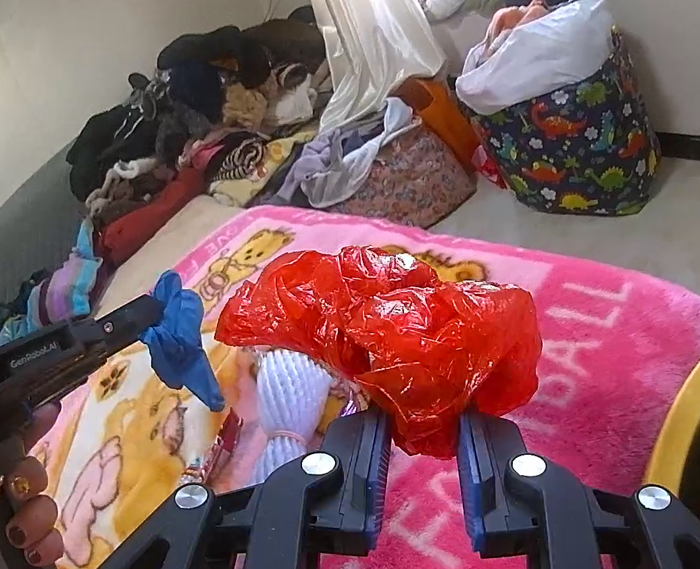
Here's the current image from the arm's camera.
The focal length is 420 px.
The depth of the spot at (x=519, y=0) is 40.7 inches.
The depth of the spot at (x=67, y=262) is 50.5 inches.
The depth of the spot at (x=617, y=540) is 2.1 inches.
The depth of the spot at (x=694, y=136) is 36.8 inches.
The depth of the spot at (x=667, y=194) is 37.7 inches.
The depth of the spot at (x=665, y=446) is 5.5 inches.
